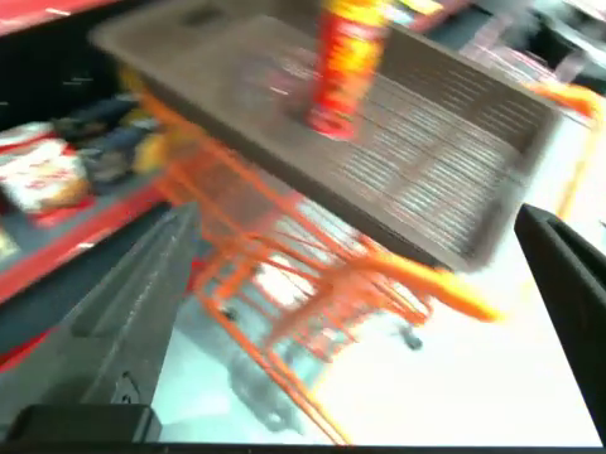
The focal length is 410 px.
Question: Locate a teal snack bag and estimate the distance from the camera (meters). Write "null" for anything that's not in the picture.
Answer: null

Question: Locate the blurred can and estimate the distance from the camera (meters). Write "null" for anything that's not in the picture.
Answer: column 344, row 67, 0.471 m

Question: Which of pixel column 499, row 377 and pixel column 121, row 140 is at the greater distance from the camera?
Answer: Pixel column 499, row 377 is the more distant one.

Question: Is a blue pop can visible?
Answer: nope

